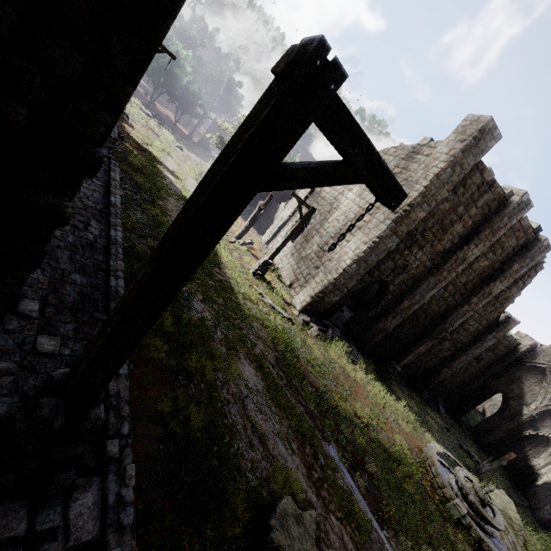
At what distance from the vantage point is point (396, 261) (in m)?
15.2

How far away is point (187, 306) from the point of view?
340 inches

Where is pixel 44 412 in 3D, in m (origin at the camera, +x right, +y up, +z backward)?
(-2.06, -1.22, -2.45)

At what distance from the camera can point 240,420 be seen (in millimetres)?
6465

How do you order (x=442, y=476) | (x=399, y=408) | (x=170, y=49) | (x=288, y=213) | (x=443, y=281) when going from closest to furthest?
(x=442, y=476)
(x=399, y=408)
(x=443, y=281)
(x=288, y=213)
(x=170, y=49)

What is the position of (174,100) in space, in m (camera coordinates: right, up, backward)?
(-14.62, 25.32, -39.81)

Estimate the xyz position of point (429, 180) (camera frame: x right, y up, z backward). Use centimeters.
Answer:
(704, 436, -1262)

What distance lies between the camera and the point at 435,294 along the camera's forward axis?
17.2 metres

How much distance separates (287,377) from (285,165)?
8.34 metres

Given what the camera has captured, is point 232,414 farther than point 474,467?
No

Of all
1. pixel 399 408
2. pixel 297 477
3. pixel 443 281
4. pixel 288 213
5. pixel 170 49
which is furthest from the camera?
pixel 170 49

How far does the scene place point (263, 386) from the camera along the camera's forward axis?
8031 millimetres

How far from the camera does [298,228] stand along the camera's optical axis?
14.2 meters

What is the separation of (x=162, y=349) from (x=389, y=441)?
31.0ft

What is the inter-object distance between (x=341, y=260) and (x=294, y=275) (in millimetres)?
4086

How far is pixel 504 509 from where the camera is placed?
1235cm

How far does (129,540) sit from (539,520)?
26702 millimetres

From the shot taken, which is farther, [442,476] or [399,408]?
[399,408]

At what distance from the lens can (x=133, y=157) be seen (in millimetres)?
16969

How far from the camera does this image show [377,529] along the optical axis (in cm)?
669

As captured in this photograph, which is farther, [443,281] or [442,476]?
[443,281]

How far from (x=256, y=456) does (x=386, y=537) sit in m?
3.98

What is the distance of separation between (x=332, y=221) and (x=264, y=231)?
8779 mm
